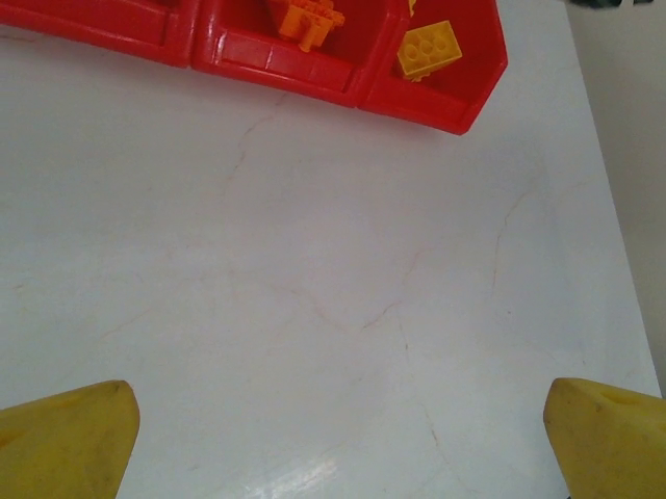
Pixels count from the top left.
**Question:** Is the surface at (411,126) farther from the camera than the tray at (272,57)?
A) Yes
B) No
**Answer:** A

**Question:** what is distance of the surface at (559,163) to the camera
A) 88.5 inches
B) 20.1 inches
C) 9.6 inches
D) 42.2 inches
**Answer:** B

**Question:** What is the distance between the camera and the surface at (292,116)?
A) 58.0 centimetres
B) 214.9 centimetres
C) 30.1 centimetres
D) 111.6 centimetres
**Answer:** C

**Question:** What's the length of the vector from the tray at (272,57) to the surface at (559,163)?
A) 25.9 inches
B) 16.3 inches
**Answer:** B

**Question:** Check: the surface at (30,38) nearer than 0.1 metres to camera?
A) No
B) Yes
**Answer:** A

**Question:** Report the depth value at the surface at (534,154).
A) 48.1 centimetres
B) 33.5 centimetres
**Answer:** A

